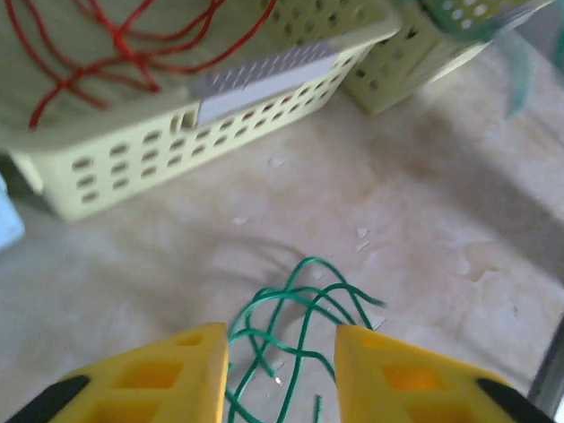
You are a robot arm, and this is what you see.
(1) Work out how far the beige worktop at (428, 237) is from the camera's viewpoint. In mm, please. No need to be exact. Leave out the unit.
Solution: 251
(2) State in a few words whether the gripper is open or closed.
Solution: Open, with a gap
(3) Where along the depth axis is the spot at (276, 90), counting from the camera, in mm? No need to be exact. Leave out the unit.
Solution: 157
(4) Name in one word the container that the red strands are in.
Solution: Basket
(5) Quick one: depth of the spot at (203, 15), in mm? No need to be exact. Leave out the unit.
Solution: 252
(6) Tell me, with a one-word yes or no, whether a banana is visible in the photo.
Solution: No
